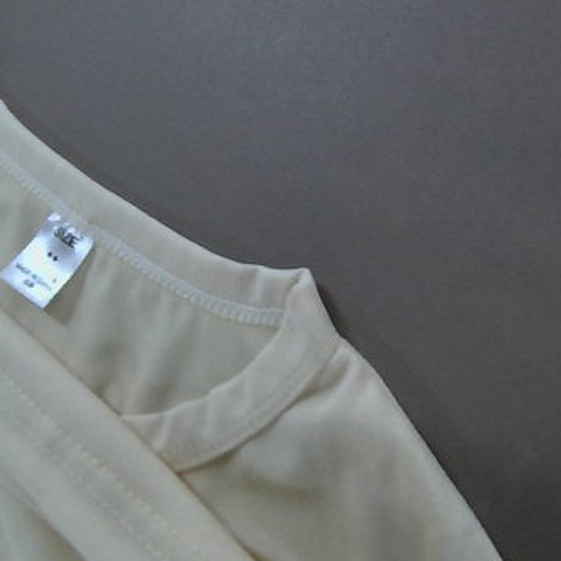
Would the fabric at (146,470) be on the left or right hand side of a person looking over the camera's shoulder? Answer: Left.
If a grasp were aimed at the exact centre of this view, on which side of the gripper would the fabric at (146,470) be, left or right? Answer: Left.
